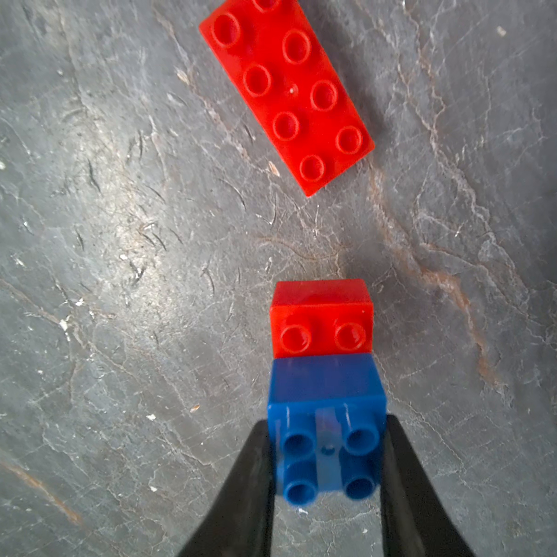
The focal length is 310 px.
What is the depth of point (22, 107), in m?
0.12
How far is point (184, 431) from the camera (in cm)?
18.0
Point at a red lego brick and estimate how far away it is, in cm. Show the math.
Pixel: (258, 35)
Endpoints: (251, 109), (328, 59)
Apparent size = sqrt((328 - 251)**2 + (109 - 59)**2) = 92 px
True size ~ 3.1 cm
Depth = focal length * true size / apparent size = 310 * 3.1 / 92 = 10.4 cm
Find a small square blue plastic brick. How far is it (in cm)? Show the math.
Pixel: (327, 407)
Endpoints: (269, 433), (385, 426)
Apparent size = sqrt((385 - 269)**2 + (433 - 426)**2) = 116 px
True size ~ 3.1 cm
Depth = focal length * true size / apparent size = 310 * 3.1 / 116 = 8.3 cm
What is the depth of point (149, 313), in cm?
15.4
